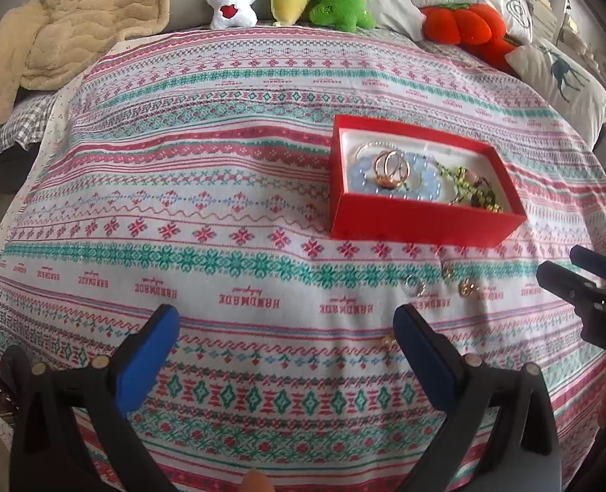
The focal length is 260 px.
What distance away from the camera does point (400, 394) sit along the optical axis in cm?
14.8

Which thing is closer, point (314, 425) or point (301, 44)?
point (314, 425)

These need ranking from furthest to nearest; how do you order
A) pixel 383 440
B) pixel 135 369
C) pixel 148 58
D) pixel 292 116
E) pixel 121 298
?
1. pixel 148 58
2. pixel 292 116
3. pixel 121 298
4. pixel 383 440
5. pixel 135 369

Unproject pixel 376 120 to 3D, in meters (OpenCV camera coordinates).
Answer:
(0.067, -0.110, 0.201)

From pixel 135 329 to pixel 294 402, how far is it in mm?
123

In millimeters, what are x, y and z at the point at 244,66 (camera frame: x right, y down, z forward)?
(-84, -274, 311)

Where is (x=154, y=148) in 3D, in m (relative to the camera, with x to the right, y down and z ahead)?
(-0.162, -0.107, 0.231)

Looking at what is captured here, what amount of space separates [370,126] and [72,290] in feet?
1.013

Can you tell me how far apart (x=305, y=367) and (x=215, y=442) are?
8.0 centimetres

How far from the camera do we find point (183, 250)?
17.0 centimetres

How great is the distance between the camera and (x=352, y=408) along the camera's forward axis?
0.462 ft

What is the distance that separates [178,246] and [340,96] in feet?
0.826

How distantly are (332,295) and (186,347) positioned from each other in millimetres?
110

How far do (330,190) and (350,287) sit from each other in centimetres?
9.0

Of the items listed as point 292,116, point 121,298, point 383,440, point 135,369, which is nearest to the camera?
point 135,369

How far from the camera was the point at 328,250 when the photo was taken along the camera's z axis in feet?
0.659

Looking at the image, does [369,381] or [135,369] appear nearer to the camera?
[135,369]

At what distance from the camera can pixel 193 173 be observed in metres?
0.211

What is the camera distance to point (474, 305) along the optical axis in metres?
0.180

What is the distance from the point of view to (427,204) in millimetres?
159

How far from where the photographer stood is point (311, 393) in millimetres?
144

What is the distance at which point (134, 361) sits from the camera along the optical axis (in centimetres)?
6.3

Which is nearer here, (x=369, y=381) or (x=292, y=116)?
(x=369, y=381)
